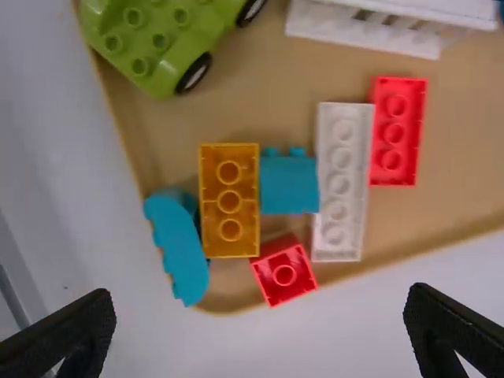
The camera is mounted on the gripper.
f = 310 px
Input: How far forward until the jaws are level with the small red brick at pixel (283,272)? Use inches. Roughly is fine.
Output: About 3 inches.
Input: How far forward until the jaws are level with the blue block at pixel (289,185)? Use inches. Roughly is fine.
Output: About 3 inches.
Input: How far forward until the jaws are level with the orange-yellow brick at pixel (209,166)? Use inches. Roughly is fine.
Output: About 3 inches.
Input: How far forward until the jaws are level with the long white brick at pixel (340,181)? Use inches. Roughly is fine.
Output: About 4 inches.
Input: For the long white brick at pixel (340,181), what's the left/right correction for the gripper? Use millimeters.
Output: 49 millimeters to the right.
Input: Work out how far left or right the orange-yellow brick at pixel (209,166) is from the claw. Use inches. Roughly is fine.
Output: 1 inch to the left.
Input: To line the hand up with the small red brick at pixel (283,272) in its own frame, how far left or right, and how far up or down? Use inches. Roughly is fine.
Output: Move the gripper 1 inch to the right and 2 inches down.
